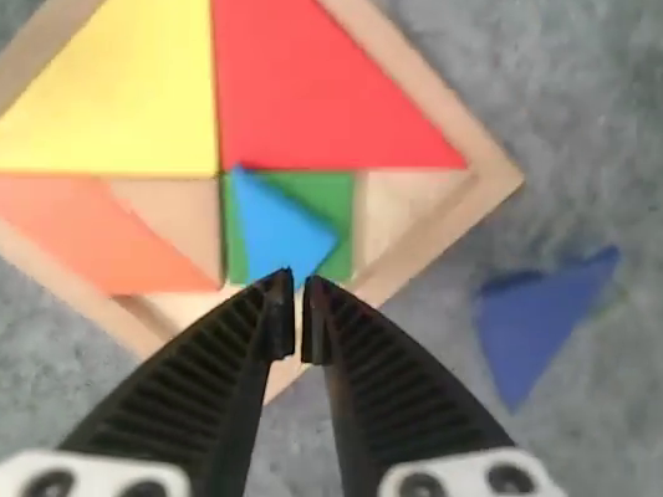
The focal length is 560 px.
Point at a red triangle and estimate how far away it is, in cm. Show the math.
Location: (306, 102)
Endpoints: (220, 140), (340, 28)
Apparent span = √((340 − 220)² + (140 − 28)²) = 164 px
Real span ≈ 4.4 cm
Depth = focal length × real span ÷ apparent span = 560 × 4.4 ÷ 164 = 15.0 cm
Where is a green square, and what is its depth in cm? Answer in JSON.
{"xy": [325, 193], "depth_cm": 15.7}
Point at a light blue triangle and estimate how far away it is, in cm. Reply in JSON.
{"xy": [284, 235], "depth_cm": 15.8}
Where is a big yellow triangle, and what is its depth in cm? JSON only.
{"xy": [121, 106], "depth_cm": 14.8}
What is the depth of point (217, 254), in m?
0.161
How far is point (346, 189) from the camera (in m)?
0.157
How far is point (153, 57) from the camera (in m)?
0.145
